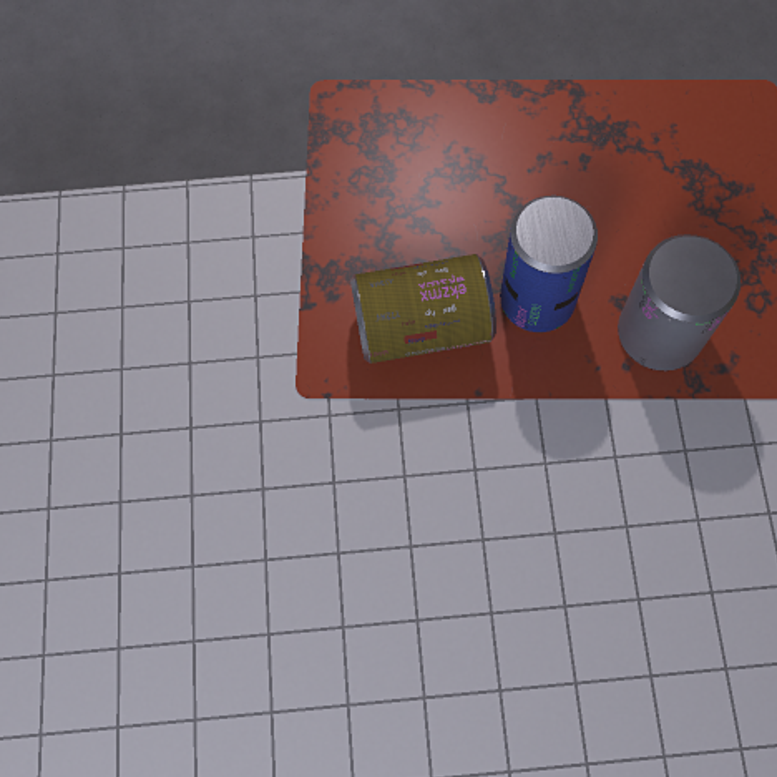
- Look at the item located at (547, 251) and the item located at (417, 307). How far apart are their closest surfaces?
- ~0.015 metres.
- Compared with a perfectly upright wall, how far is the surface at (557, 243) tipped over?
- ~90 deg.
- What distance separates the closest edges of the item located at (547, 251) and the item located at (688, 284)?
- ~0.039 metres.
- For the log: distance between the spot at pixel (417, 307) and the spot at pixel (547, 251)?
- ~0.112 metres.
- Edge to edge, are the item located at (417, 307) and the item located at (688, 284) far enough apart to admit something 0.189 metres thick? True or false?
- False.
